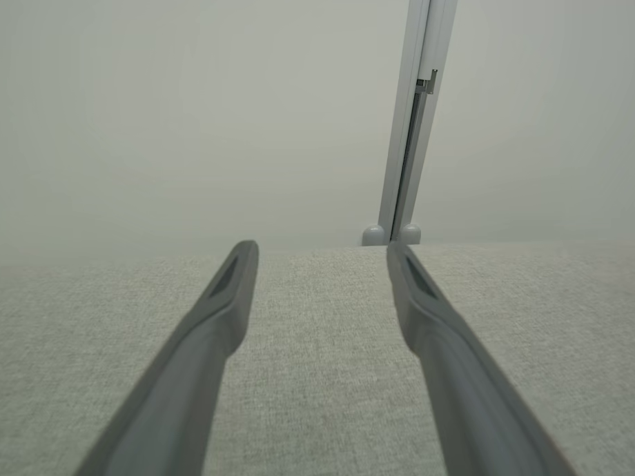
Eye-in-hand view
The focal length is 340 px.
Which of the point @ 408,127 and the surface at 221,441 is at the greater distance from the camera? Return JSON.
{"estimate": "point @ 408,127"}
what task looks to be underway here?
Unclear, the gripper is open and holding nothing
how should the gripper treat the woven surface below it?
Skim lightly, don't press or snag it
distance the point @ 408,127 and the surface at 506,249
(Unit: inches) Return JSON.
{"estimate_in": 11.9}
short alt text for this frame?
Open gripper facing a fabric surface and pale panels
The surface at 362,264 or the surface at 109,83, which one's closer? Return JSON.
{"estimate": "surface at 362,264"}
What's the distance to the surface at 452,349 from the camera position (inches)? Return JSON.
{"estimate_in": 2.7}
